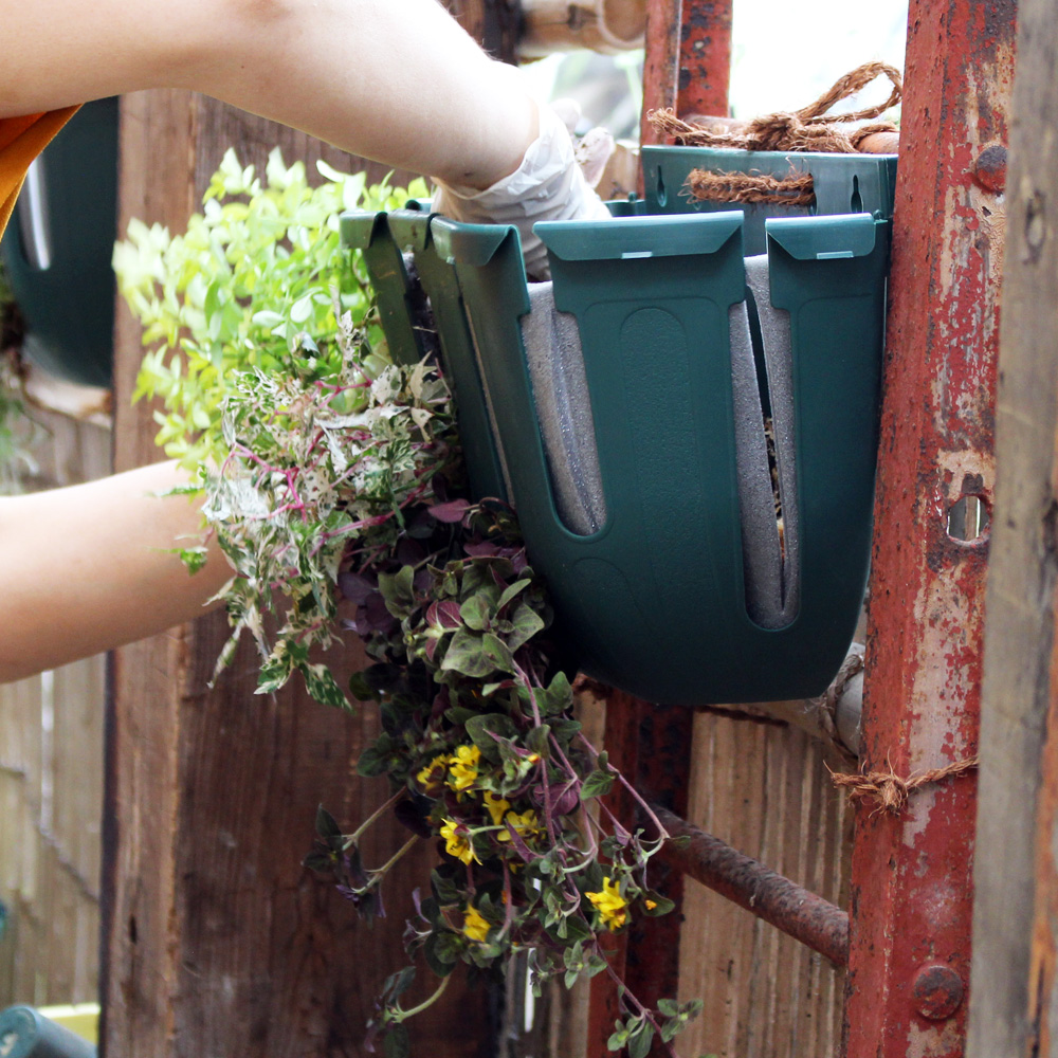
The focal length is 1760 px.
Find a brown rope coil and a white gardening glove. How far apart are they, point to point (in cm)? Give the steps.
Brown rope coil: pixel (796, 122), depth ≈ 104.6 cm
White gardening glove: pixel (530, 194), depth ≈ 101.5 cm
Gap in the image plane ≈ 16.5 cm
Depth gap = 104.6 − 101.5 = 3.1 cm
Straight-line distance = √(gap in the image plane² + depth gap²) = √(16.5² + 3.1²) = 16.8 cm
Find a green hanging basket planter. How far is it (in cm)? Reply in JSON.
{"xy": [669, 431], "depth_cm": 93.3}
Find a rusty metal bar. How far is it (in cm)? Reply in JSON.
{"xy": [756, 888], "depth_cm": 114.9}
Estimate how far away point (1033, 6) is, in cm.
73.3
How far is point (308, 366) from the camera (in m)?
1.08
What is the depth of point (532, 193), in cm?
101.4
